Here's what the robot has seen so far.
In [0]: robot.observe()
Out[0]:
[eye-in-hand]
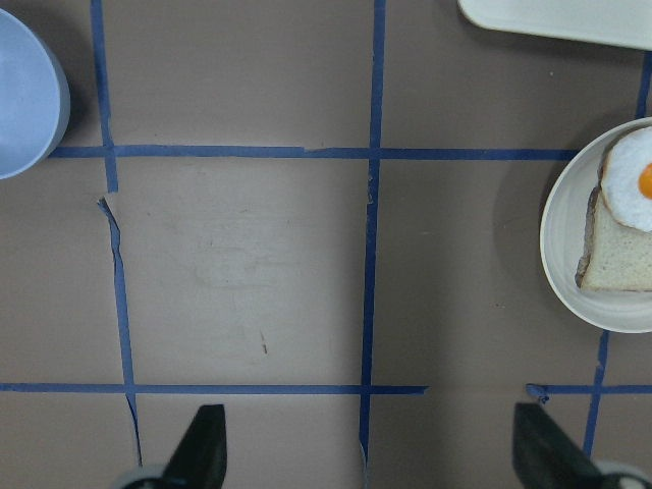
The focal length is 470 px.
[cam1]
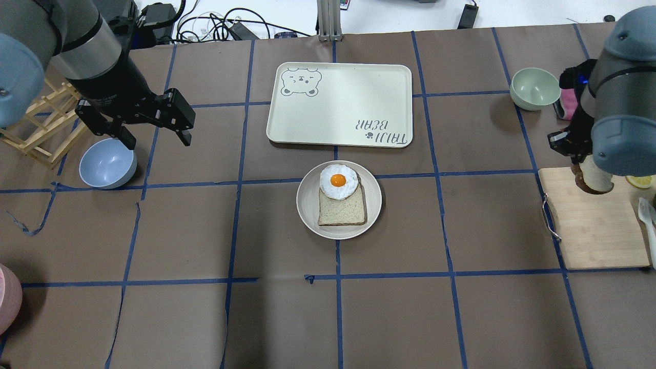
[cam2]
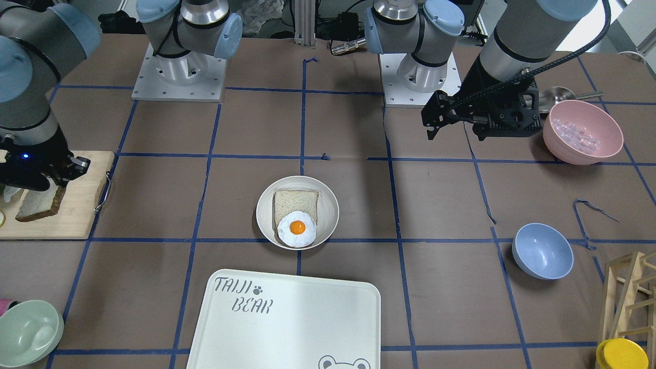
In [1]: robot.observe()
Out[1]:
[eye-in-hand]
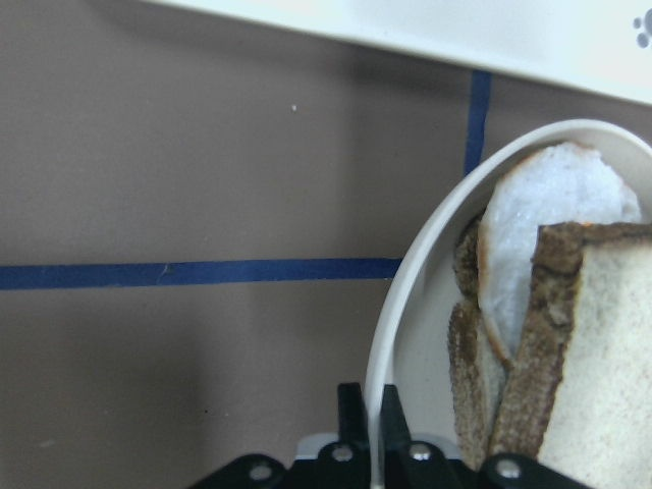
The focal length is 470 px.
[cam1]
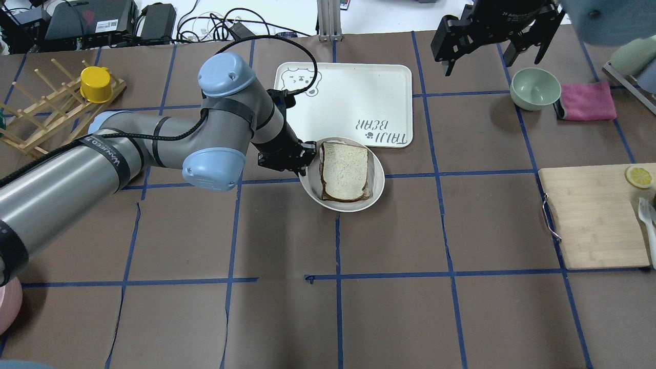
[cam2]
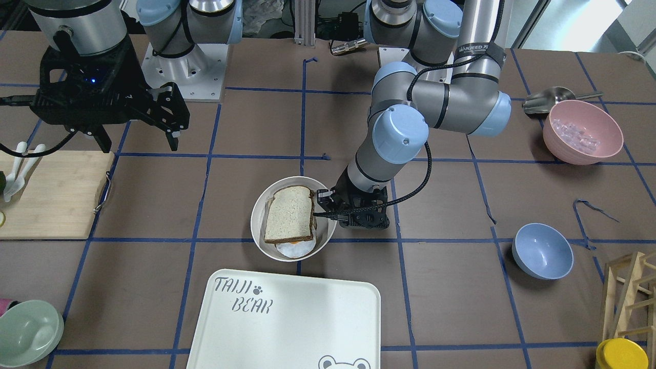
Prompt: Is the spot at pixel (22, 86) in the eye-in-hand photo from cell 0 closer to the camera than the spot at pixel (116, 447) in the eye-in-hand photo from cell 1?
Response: no

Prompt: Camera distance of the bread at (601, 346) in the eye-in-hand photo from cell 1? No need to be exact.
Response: about 158 millimeters

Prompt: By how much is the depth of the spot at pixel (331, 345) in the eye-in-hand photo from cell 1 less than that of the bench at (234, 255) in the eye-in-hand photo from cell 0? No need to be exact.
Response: 226 millimeters

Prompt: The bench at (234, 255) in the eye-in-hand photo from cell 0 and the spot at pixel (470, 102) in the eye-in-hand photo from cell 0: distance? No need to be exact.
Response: about 257 millimeters

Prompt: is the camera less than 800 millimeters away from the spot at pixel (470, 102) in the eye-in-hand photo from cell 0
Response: yes

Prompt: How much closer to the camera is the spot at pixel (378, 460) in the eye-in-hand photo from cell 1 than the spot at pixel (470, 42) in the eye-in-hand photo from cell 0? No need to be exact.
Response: 276 millimeters

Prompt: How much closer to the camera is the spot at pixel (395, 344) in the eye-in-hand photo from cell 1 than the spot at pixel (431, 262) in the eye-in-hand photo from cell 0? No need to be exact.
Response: 275 millimeters

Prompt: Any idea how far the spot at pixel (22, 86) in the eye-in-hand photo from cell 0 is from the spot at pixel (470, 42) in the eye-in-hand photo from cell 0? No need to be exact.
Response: about 387 millimeters

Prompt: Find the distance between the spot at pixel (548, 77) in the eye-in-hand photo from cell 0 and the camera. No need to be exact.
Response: about 417 millimeters

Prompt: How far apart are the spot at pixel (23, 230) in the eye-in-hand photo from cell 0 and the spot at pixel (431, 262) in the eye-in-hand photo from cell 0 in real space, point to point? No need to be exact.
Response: about 385 millimeters

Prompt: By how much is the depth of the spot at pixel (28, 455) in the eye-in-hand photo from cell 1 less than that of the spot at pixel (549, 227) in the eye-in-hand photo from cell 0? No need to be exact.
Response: 234 millimeters

